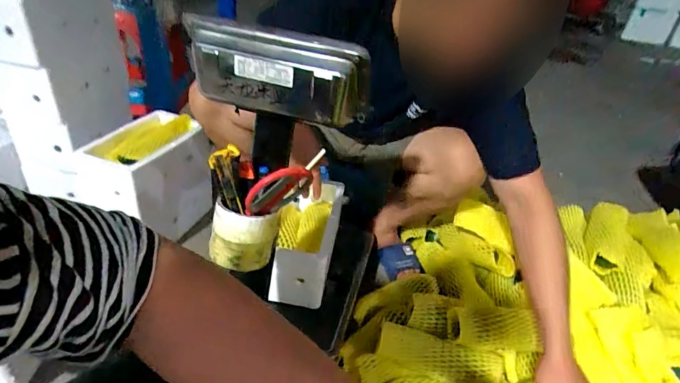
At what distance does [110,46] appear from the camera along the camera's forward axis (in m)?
1.085

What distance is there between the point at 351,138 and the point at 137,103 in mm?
838

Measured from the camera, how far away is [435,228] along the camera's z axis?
1.145 metres

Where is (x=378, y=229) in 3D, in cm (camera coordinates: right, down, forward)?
(10.3, 10.1, 108.4)

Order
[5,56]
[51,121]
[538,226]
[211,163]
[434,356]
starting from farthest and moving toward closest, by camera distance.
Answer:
[51,121]
[5,56]
[434,356]
[538,226]
[211,163]

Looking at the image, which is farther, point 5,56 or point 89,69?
point 89,69

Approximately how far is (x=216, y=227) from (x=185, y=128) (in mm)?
586

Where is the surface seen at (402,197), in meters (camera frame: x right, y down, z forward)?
(0.153, 0.015, 0.999)

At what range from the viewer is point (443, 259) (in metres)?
1.033

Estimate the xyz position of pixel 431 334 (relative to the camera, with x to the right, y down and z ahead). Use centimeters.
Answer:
(17.9, 28.0, 80.2)

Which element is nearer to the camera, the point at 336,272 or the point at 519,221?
the point at 519,221

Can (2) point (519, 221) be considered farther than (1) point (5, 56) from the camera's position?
No

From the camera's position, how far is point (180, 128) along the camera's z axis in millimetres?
1044

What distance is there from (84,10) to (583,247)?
1.342 metres

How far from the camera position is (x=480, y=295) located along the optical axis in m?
0.980

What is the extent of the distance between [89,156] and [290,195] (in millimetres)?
611

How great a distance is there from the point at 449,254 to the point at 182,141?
28.55 inches

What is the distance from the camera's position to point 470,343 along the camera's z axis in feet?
2.530

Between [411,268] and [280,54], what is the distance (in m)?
0.726

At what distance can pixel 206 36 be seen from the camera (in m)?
0.544

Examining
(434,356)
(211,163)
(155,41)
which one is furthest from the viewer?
(155,41)

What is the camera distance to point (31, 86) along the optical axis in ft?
3.017

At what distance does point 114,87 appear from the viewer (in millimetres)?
1117
